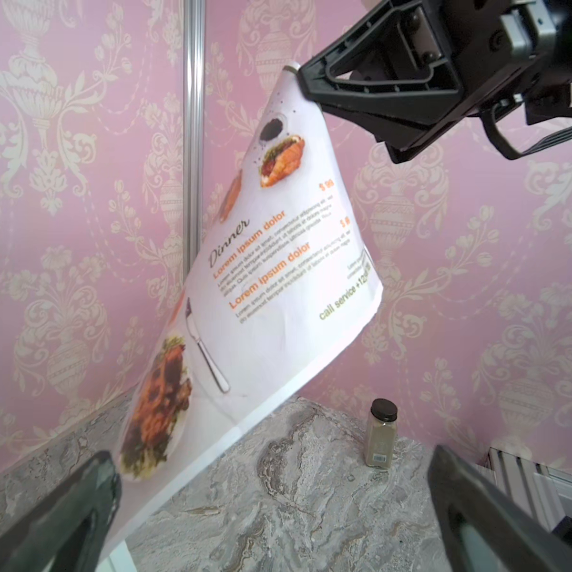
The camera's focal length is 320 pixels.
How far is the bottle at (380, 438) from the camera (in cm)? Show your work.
True size ≈ 11.4 cm
Edges: (376, 466), (386, 399)
Size in the image = sqrt((386 - 376)^2 + (466 - 399)^2) = 68 px
Distance from the camera = focal length * true size / size in the image = 320 * 11.4 / 68 = 53.6 cm
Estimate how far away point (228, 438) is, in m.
0.11
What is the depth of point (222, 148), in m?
0.76
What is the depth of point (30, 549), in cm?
6.3
